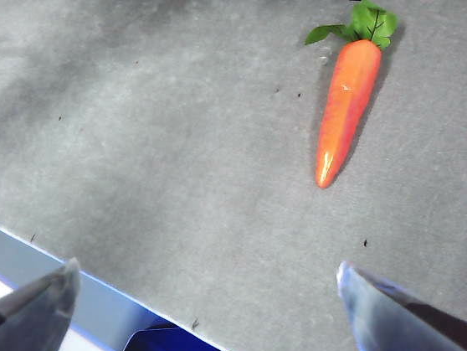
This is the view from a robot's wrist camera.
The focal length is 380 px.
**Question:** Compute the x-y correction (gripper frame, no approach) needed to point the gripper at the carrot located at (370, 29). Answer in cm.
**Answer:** 14.7 centimeters to the right, 9.2 centimeters up

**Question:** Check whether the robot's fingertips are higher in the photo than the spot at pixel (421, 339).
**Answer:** yes

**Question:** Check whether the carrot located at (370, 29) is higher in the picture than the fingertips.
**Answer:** yes

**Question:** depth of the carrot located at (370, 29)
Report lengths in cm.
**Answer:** about 35.3 centimeters

